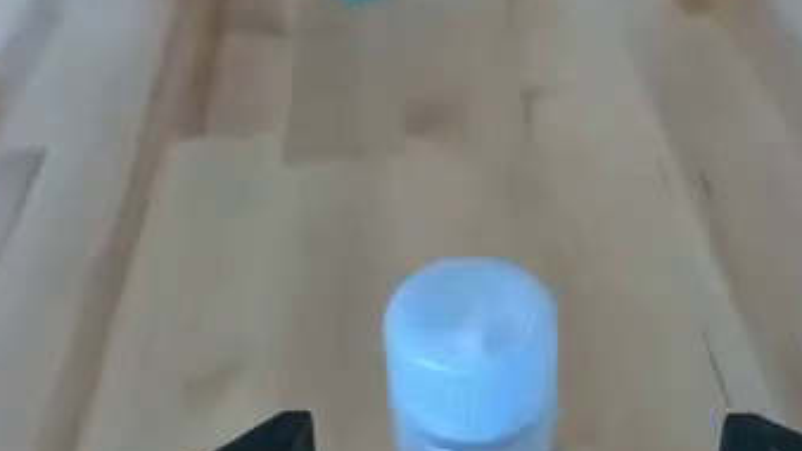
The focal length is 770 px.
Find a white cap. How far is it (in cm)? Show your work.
Position in the image: (473, 326)
Opposite edges: (470, 259), (470, 442)
Size in pixels = 442 − 259 = 183 px
Physical size ≈ 3.4 cm
Depth = focal length × physical size ÷ size in pixels = 770 × 3.4 ÷ 183 = 14.3 cm
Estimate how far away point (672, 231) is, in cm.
23.8
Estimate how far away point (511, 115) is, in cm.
28.2
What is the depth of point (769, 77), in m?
0.291
